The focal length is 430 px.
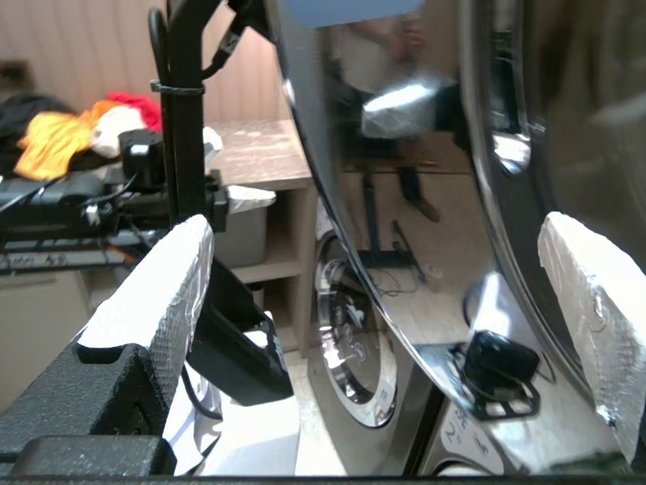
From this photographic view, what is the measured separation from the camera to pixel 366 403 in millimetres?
1216

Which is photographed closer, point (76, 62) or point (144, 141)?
point (144, 141)

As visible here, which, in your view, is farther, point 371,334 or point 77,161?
point 77,161

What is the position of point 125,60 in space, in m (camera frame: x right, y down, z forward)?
(-0.672, -0.620, 1.526)

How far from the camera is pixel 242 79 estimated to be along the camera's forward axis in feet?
5.53

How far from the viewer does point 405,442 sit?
108.6 centimetres

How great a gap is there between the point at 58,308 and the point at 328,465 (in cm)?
104.1

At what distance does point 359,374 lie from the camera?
1257 mm

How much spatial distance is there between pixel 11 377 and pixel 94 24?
3.959ft

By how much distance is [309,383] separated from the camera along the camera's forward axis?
1808mm

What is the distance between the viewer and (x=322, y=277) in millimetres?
1418

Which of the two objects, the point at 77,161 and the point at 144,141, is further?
the point at 77,161

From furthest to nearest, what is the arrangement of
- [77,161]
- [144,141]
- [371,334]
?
[77,161], [371,334], [144,141]

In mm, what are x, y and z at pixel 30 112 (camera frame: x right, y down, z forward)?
(-895, -398, 1380)

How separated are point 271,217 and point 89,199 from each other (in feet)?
3.93

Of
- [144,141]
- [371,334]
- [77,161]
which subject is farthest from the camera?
[77,161]

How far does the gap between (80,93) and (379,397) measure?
55.07 inches

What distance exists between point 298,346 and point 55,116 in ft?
4.07

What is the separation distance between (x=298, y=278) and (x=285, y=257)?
0.323ft

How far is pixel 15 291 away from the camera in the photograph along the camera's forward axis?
135.0cm

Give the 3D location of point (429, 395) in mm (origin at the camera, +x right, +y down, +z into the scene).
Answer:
(235, 335, 952)

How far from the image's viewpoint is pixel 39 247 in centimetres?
61.6

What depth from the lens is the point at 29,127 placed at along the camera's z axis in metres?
1.30
